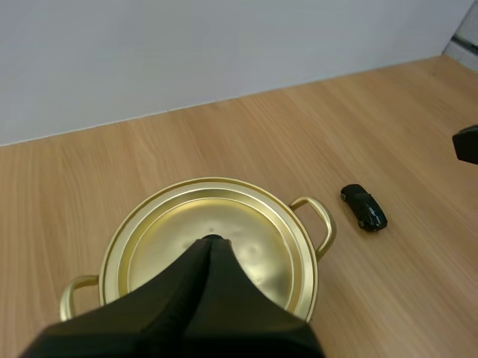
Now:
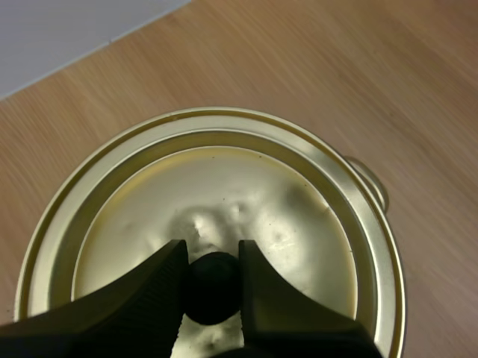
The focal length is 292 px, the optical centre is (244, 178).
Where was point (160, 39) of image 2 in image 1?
[203, 116]
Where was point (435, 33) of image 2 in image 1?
[404, 152]
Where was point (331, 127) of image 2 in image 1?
[316, 198]
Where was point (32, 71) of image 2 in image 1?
[108, 117]
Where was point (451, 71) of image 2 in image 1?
[415, 178]
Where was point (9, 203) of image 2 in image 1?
[56, 197]
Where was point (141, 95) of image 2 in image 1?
[178, 148]
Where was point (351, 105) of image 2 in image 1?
[334, 186]
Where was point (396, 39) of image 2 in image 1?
[375, 150]
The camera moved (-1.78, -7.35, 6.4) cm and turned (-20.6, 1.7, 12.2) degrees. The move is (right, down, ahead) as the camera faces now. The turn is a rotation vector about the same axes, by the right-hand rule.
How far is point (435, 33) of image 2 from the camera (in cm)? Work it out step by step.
In image 1: (404, 152)
Lens distortion: small
With the camera's turn undone = (404, 152) rotated by (20.6, -1.7, -12.2) degrees = (390, 2)
Disparity in x = 390 - 435 = -45 px
Pixels from centre = 390 - 244 = 146 px
Depth = (focal length * move right - pixels from centre * move ahead) / disparity = (292 * (-1.78) - 146 * 6.4) / (-45) = (-519.76 - 934.4) / (-45) = -1454.16 / (-45) = 32.3 cm
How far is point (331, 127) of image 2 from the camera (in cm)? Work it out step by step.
In image 1: (316, 198)
Lens distortion: small
With the camera's turn undone = (316, 198) rotated by (20.6, -1.7, -12.2) degrees = (301, 76)
Disparity in y = 76 - 127 = -51 px
Pixels from centre = 76 - 178 = -102 px
Depth = (focal length * move down - pixels from centre * move ahead) / disparity = (292 * (-7.35) - (-102) * 6.4) / (-51) = (-2146.2 - (-652.8)) / (-51) = -1493.4 / (-51) = 29.3 cm
